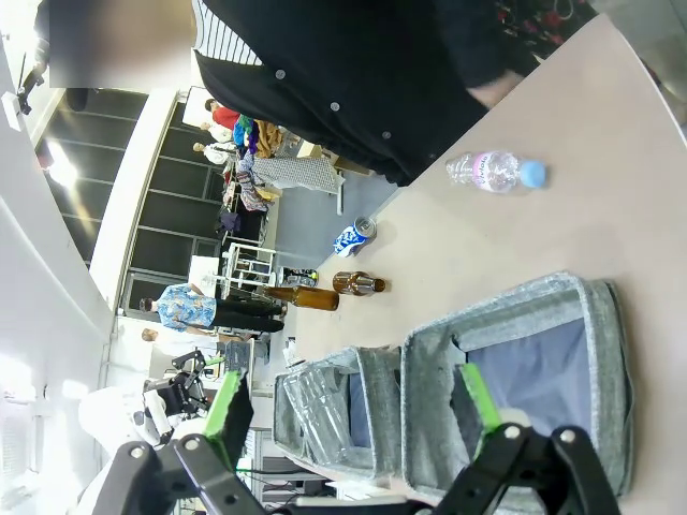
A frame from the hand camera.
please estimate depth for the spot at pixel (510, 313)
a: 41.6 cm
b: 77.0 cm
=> a
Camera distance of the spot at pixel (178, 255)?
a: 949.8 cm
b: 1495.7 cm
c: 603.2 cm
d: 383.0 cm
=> c
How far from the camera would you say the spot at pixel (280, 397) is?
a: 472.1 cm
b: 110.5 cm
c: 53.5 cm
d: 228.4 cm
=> b
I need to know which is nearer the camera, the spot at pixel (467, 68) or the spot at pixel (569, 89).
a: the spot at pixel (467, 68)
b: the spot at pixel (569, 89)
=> b
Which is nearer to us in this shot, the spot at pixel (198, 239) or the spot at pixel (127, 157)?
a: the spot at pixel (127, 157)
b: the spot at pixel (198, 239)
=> a
